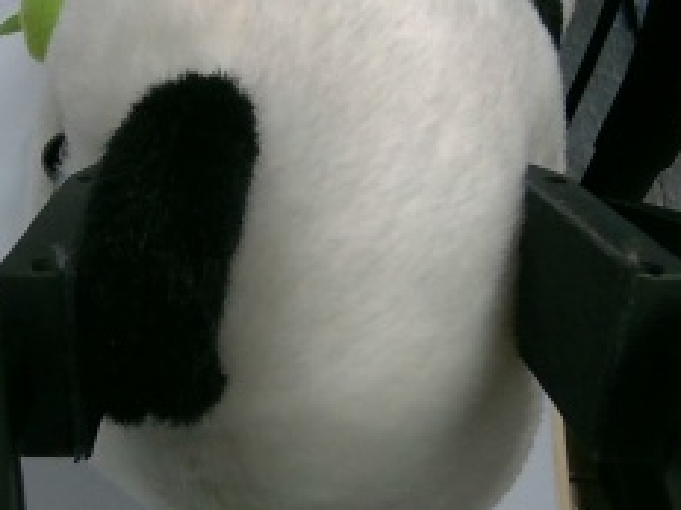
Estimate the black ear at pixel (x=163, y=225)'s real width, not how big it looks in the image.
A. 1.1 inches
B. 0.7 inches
B.
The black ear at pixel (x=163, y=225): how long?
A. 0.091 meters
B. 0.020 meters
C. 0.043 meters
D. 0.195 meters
C.
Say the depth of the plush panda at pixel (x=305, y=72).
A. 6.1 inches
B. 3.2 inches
B.
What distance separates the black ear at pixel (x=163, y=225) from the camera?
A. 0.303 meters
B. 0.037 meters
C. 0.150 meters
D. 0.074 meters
D.
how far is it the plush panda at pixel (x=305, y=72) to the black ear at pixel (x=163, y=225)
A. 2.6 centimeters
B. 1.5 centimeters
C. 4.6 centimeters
A.
